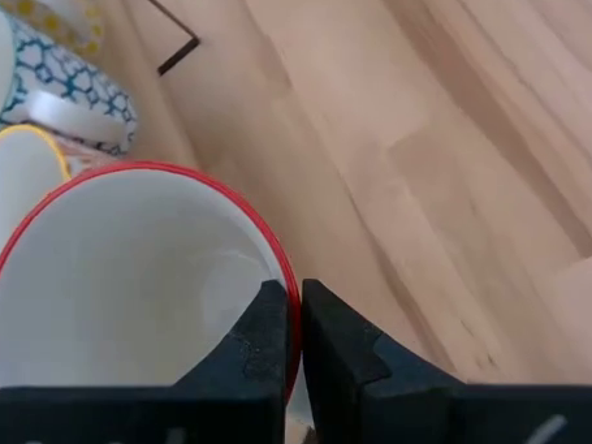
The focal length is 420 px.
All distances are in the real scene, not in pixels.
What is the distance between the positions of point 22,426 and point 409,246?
364 millimetres

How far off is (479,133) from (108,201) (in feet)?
1.086

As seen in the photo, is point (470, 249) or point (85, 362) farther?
point (470, 249)

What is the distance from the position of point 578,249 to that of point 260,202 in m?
0.268

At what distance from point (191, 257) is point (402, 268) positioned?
0.883 feet

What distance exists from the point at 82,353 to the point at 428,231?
0.308m

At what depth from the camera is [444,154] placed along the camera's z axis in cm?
37.5

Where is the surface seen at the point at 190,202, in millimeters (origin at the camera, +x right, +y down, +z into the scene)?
(-30, -6, 119)

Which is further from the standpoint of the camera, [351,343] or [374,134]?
[374,134]

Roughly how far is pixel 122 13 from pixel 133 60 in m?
0.047

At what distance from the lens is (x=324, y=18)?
16.89 inches

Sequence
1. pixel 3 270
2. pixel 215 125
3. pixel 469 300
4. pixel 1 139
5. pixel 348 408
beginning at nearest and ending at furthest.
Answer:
pixel 348 408 → pixel 3 270 → pixel 1 139 → pixel 469 300 → pixel 215 125

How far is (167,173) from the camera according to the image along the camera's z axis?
10.8 cm

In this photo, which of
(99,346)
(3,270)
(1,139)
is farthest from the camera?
(1,139)

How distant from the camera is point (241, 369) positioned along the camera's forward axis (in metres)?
0.062

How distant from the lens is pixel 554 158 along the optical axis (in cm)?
34.7

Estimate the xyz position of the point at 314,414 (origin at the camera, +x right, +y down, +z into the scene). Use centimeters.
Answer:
(0.4, 4.1, 8.9)

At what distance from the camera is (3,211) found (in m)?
0.225

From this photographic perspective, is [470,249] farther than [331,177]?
No

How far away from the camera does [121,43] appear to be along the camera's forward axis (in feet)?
1.075

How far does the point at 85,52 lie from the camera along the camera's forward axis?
1.055 feet

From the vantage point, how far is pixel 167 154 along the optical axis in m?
0.300

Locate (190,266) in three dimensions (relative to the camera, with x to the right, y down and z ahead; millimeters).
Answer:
(-36, 15, 143)
